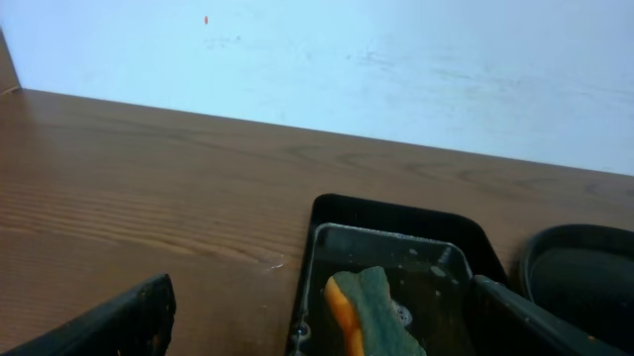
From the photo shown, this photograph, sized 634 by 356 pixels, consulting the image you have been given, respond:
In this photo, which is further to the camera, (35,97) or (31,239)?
(35,97)

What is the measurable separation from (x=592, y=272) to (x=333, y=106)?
43.7 centimetres

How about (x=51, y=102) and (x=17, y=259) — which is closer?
(x=17, y=259)

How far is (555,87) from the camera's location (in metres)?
0.56

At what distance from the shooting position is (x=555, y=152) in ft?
2.06

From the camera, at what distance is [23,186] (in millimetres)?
363

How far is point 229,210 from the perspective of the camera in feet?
1.24

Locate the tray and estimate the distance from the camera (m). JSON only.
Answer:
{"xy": [397, 214], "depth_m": 0.367}

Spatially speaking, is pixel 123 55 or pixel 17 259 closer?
pixel 17 259

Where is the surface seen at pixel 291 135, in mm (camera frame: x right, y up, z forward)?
(-51, 77, 582)

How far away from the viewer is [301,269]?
284mm

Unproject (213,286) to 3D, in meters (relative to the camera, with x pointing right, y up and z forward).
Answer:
(-0.094, -0.095, 0.284)

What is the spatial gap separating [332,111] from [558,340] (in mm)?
556

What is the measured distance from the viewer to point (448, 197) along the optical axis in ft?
1.55

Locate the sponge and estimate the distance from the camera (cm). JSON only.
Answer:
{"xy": [371, 311], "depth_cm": 24.9}

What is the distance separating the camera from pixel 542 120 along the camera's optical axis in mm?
594

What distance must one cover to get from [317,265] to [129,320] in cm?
25.1

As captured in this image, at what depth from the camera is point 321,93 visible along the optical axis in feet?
1.89

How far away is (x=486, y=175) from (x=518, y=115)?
0.468ft
